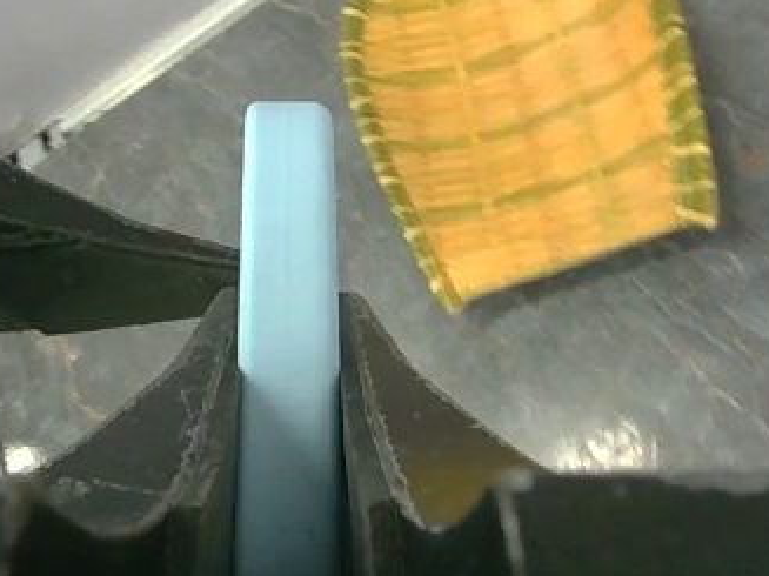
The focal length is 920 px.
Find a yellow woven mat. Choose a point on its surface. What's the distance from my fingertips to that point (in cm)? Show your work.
Where the fingertips would meet: at (296, 314), depth ~ 14.9 cm
Yellow woven mat: at (525, 90), depth ~ 47.4 cm
Forward = object depth - fingertip depth = 47.4 - 14.9 = 32.5 cm
Right of the fingertips ~ 11.4 cm
Down from the fingertips ~ -7.0 cm
Total distance = sqrt(forward**2 + right**2 + down**2) = sqrt(32.5**2 + 11.4**2 + (-7.0)**2) = 35.1 cm
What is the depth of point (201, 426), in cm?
9.1
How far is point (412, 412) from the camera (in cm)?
9.4
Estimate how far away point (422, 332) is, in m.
0.456
